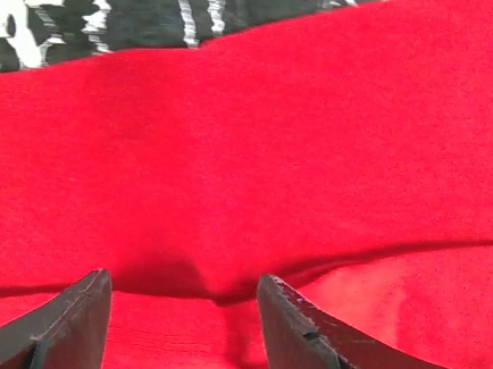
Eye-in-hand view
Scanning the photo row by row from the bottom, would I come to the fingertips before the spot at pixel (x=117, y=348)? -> no
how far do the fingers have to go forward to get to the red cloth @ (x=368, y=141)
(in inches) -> 3.6in
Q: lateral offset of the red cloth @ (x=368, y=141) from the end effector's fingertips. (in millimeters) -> 89mm to the right
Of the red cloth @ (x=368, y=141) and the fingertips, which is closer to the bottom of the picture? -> the fingertips
